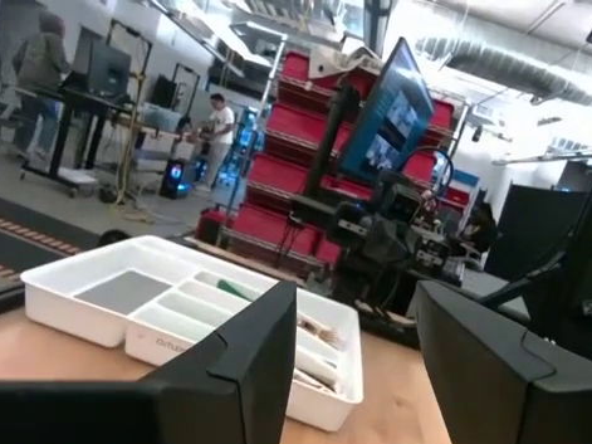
### fingers to the tray at (79, 308) how far
Answer in cm. Roughly is fine. Don't use digits.
Forty-one centimetres

